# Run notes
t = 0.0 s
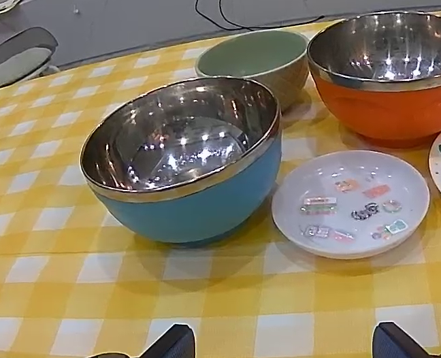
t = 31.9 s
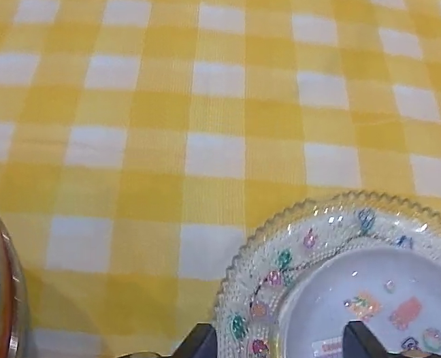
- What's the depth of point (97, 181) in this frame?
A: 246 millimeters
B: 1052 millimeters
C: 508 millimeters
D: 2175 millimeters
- A
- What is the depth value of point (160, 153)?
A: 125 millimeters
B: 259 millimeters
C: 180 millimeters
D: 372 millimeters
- B
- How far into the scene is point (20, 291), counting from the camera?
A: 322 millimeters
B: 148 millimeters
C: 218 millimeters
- B
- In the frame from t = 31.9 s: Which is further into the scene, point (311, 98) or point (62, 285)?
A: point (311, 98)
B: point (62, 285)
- A
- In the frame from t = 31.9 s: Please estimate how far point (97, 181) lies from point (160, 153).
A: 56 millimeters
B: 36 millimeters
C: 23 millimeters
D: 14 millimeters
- B
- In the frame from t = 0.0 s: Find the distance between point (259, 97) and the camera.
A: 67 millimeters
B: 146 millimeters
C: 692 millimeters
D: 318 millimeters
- D
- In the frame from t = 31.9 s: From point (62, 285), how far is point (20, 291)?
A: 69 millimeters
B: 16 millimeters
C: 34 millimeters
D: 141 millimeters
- A
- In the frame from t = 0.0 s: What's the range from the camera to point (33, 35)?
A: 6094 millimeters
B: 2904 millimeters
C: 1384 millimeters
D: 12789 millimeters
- C
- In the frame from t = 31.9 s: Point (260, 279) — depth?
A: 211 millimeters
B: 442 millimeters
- A
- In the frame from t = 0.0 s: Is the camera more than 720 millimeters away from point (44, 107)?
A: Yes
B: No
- B
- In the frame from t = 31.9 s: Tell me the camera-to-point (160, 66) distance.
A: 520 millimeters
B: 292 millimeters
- B
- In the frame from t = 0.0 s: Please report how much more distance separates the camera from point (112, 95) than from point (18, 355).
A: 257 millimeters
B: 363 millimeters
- A
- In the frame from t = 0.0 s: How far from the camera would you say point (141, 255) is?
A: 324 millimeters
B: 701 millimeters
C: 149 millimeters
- A
